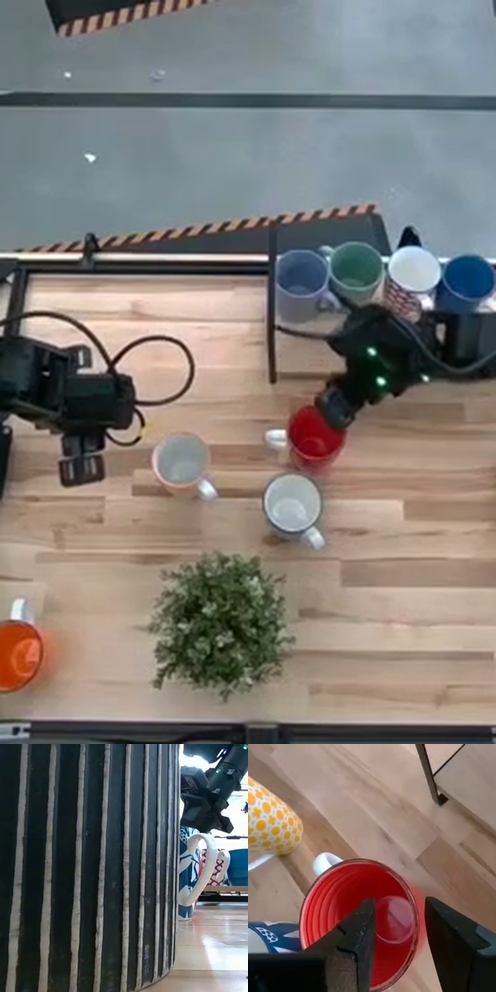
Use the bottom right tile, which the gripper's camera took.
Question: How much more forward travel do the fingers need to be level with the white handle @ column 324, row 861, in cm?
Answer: The remaining forward travel before the fingers are even with the white handle @ column 324, row 861 is 8.6 centimetres.

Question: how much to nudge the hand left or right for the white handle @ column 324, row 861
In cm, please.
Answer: The left-right offset of the white handle @ column 324, row 861 with respect to the end effector is 5.9 centimetres to the left.

